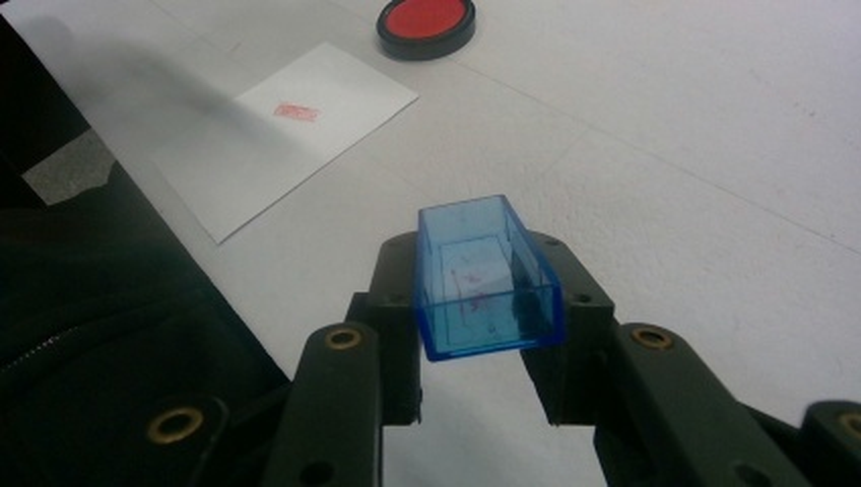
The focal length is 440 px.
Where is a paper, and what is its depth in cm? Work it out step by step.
Pixel: (258, 147)
Edge pixels: (182, 201), (366, 67)
Span in the image = √((366 - 182)² + (201 - 67)²) = 228 px
Real span ≈ 14.6 cm
Distance from the camera = focal length × real span / span in the image = 440 × 14.6 / 228 = 28.2 cm
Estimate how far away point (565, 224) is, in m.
0.211
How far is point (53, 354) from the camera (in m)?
0.189
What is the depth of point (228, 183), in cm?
26.0
